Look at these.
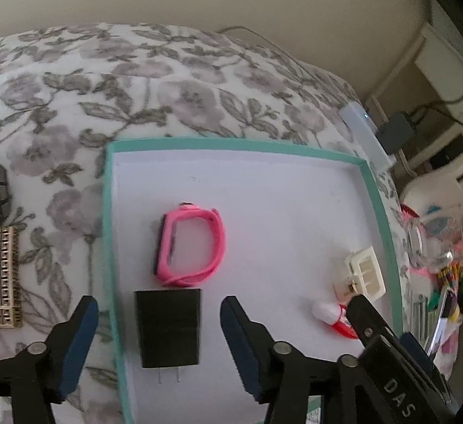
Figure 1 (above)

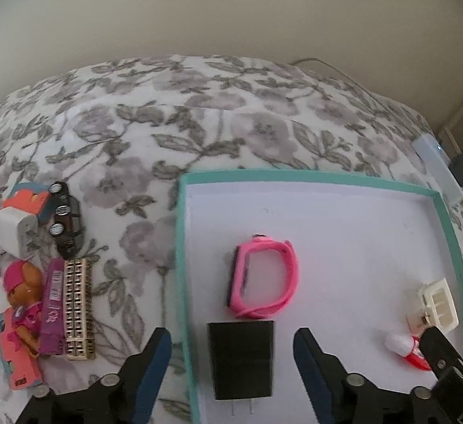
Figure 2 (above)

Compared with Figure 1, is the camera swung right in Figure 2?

no

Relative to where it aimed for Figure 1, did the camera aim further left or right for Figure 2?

left

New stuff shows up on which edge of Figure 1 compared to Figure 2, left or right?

right

